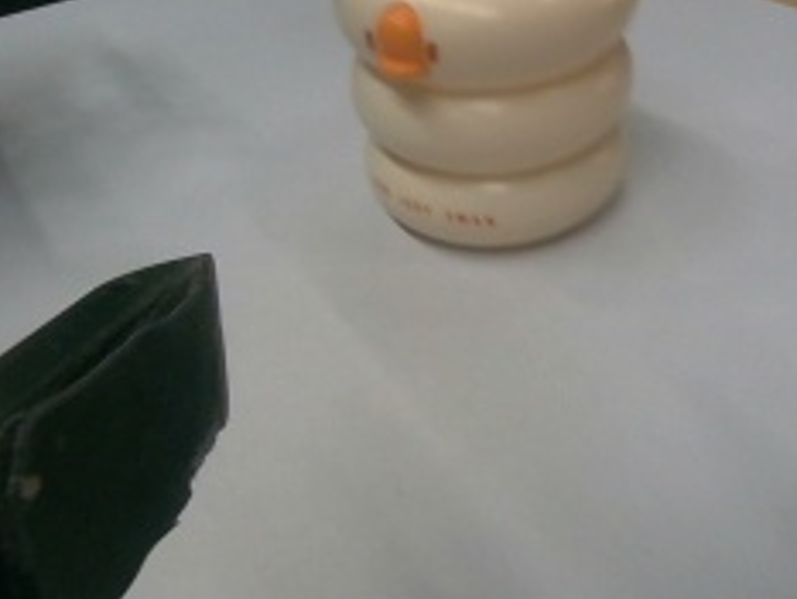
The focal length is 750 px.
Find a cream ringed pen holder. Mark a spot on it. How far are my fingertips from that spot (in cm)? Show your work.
Where the fingertips would meet: pixel (567, 285), depth ≈ 11.2 cm
Cream ringed pen holder: pixel (490, 63), depth ≈ 22.0 cm
Ahead = object depth - fingertip depth = 22.0 - 11.2 = 10.8 cm
Right of the fingertips ≈ -1.4 cm
Down from the fingertips ≈ -5.9 cm
Distance = sqrt(ahead^2 + right^2 + down^2) = sqrt(10.8^2 + (-1.4)^2 + (-5.9)^2) = 12.4 cm
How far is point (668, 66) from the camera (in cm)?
37.9
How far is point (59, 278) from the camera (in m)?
0.276
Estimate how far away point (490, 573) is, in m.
0.183
